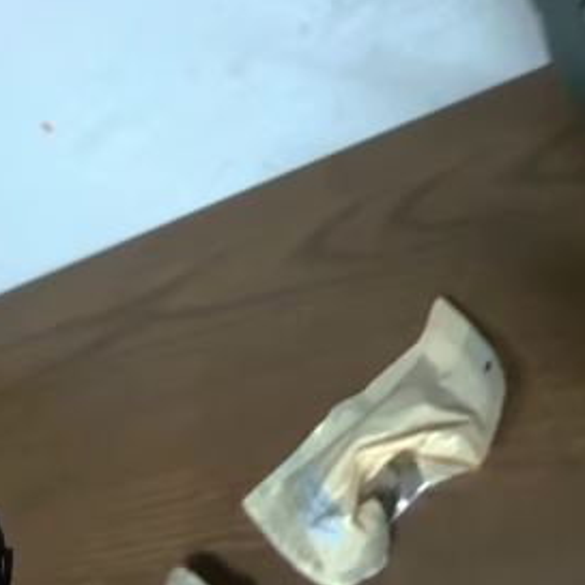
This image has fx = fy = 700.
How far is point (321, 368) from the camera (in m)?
0.586
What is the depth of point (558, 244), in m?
0.545
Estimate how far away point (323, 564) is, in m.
0.471
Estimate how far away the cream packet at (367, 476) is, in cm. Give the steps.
Physical size ≈ 20.6 cm
Endpoints: (289, 557), (491, 349)
Apparent size = √((491 − 289)² + (557 − 349)²) = 290 px
Distance from the camera = focal length × physical size / apparent size = 700 × 20.6 / 290 = 49.7 cm
